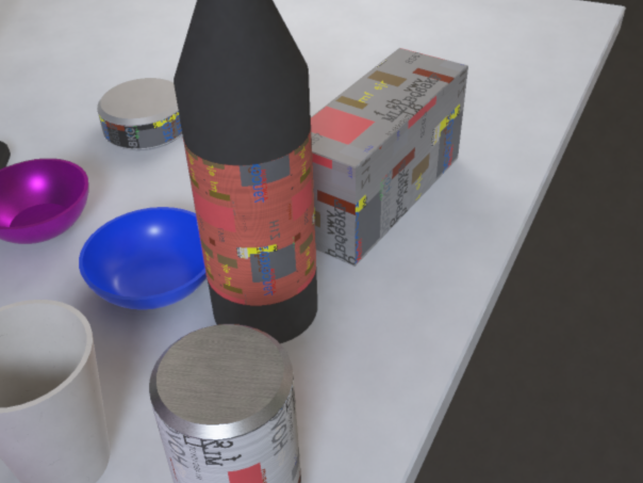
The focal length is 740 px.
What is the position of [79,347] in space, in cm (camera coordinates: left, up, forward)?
(13.6, -5.9, 41.1)

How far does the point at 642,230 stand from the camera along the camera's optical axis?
2044 millimetres

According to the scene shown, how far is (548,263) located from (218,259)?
1.63 meters

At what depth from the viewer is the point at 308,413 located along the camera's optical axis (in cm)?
46.4

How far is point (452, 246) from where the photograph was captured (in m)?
0.58

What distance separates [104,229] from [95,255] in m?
0.02

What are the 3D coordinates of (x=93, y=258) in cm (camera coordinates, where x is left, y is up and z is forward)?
(17.1, -1.3, 54.6)

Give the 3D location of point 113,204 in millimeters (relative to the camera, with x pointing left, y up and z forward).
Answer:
(180, 32, 632)

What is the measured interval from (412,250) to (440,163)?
9.8cm

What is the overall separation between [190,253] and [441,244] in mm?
195

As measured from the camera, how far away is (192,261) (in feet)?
1.85

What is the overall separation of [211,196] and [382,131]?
16.1 cm

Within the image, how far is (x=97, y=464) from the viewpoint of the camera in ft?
1.38

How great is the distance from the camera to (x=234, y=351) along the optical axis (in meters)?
0.34

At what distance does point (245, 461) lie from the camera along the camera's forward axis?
12.84 inches

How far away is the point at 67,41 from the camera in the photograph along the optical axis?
880 mm

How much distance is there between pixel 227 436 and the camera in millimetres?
312
